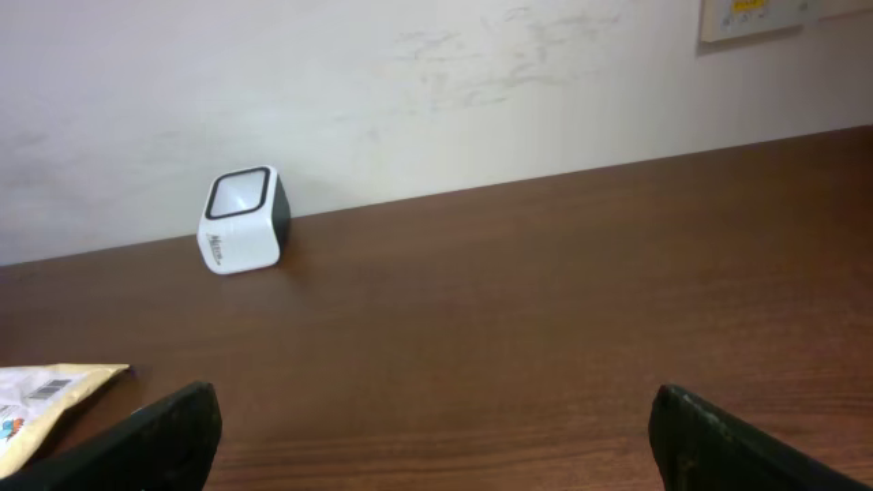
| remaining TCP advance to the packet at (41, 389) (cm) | 18.8 |
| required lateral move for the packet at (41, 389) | left |
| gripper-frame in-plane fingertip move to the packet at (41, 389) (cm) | 30.4 to the left, then 17.2 down |
